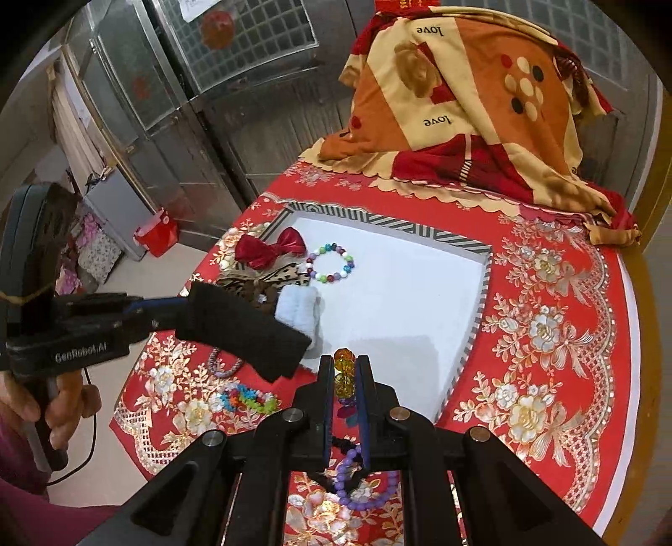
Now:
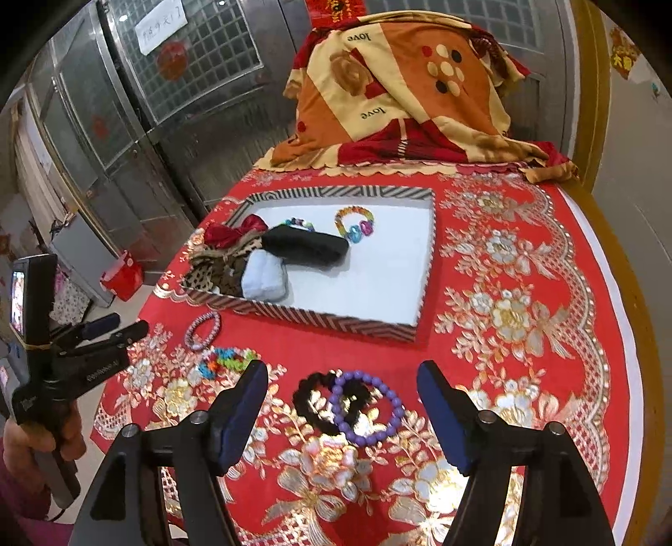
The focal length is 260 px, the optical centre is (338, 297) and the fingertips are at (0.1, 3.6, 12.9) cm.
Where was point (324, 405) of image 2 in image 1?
[333, 465]
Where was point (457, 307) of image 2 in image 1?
[481, 396]
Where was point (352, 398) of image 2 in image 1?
[358, 468]
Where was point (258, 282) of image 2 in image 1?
[289, 321]
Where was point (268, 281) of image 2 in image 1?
[299, 322]
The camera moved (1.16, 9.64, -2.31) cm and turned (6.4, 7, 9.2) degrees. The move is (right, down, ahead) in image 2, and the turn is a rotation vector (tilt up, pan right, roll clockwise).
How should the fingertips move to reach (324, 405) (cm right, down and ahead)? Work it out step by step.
In image 1: (333, 465)
Lens distortion: too large to triangulate
Estimated depth ≈ 22.7 cm
Right of the camera ≈ -1.3 cm
Down from the camera ≈ 10.0 cm
From the fingertips = (right, down, depth) - fingertips = (-1.3, 10.0, 22.7) - (0.1, 3.6, 12.9) = (-1.4, 6.4, 9.8) cm
Between the fingers? no
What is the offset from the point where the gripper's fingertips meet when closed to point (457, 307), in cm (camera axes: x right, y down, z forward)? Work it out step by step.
In image 1: (481, 396)
Lens distortion: too large to triangulate
Estimated depth ≈ 25.7 cm
Right of the camera ≈ 12.7 cm
Down from the camera ≈ 1.0 cm
From the fingertips = (right, down, depth) - fingertips = (12.7, 1.0, 25.7) - (0.1, 3.6, 12.9) = (12.6, -2.6, 12.8) cm
Between the fingers? no
